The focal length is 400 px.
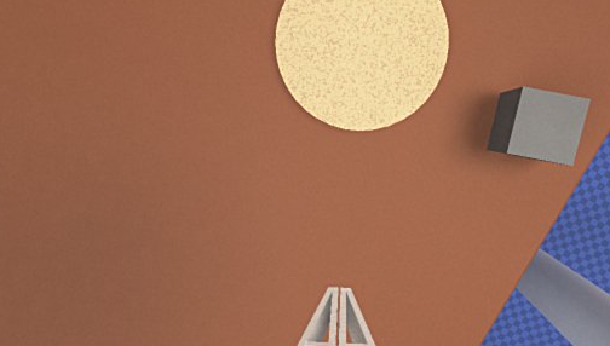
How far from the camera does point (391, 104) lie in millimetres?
240

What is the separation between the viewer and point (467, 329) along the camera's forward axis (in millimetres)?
251

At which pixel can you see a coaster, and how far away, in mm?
(362, 40), 239 mm

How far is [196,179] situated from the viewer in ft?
0.879

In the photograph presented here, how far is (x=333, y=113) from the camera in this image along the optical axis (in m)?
0.246

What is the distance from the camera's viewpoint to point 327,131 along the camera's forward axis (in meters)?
0.252

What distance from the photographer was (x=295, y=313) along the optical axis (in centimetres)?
26.7

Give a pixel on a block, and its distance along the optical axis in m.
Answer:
[539, 125], 0.199 m
